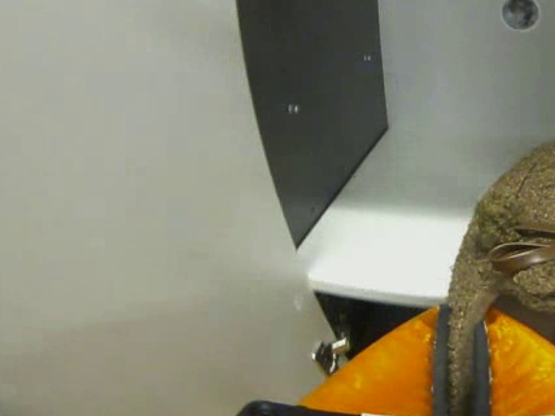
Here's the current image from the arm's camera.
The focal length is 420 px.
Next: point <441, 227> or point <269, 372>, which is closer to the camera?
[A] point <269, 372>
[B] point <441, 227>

A

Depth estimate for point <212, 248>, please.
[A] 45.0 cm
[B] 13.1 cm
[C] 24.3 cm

C

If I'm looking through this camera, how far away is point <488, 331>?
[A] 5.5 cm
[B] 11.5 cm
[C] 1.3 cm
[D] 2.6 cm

B

